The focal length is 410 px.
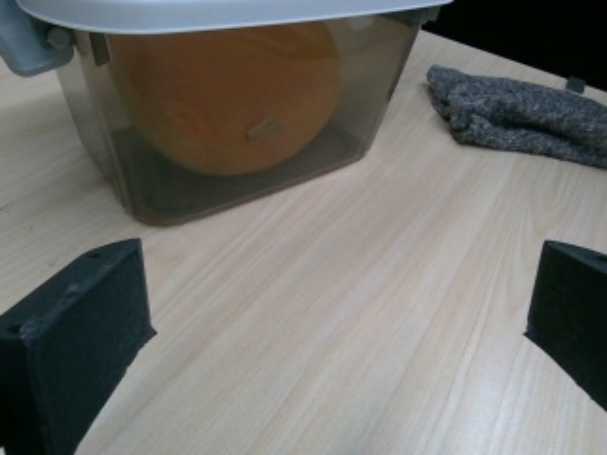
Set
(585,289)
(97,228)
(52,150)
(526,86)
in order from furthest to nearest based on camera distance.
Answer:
(526,86) → (52,150) → (97,228) → (585,289)

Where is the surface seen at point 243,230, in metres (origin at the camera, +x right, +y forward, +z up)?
(-0.037, 0.258, -0.002)

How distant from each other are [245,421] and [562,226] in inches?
10.46

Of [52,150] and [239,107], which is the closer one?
[239,107]

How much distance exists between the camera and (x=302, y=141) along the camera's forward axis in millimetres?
267

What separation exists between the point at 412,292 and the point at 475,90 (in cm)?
24.3

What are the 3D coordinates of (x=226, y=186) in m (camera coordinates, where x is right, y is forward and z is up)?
(-0.048, 0.254, 0.025)

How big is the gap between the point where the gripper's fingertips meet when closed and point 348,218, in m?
0.167

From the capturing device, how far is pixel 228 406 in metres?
0.179

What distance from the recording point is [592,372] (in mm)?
75

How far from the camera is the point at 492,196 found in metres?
0.320

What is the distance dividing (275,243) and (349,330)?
0.234 ft

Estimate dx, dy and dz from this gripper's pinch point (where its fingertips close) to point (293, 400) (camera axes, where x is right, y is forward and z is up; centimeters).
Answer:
(-1.4, 7.1, -7.1)

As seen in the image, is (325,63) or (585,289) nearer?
(585,289)

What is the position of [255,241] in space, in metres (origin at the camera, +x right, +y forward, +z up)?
(-0.030, 0.252, -0.009)

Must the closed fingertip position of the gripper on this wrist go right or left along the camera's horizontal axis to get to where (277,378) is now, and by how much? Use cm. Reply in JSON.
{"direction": "left", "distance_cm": 2.1}

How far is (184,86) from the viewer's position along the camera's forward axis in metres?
0.190

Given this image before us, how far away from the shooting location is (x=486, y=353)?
216mm

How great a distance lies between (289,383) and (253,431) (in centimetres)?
2.6

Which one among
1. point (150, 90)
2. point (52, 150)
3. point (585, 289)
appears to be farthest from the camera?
point (52, 150)

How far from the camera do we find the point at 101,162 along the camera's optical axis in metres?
0.254

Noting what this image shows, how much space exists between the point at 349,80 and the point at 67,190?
7.59 inches

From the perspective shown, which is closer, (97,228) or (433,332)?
(433,332)

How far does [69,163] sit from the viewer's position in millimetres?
281

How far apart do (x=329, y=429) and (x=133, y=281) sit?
13.1 centimetres

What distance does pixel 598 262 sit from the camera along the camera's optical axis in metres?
0.077

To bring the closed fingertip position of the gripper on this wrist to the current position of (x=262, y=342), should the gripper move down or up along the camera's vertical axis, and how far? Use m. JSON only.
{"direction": "down", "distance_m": 0.049}
